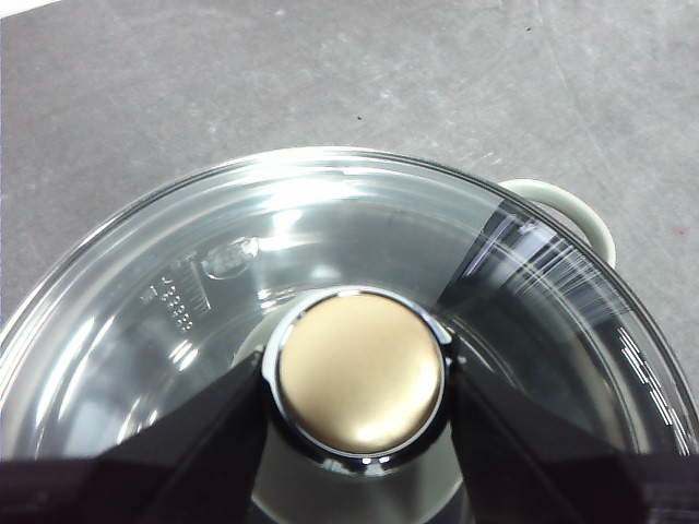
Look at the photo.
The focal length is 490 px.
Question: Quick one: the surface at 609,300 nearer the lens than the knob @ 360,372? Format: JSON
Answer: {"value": false}

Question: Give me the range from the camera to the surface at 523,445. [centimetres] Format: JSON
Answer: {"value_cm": 9.9}

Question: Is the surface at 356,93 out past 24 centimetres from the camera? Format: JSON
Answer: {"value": true}

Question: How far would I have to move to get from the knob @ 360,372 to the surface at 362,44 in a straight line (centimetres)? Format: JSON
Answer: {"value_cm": 44.0}

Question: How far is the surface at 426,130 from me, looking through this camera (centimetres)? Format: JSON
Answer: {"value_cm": 43.8}

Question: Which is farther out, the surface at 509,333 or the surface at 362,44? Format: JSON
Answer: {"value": "surface at 362,44"}

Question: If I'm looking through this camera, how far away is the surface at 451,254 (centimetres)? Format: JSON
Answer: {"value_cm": 23.0}

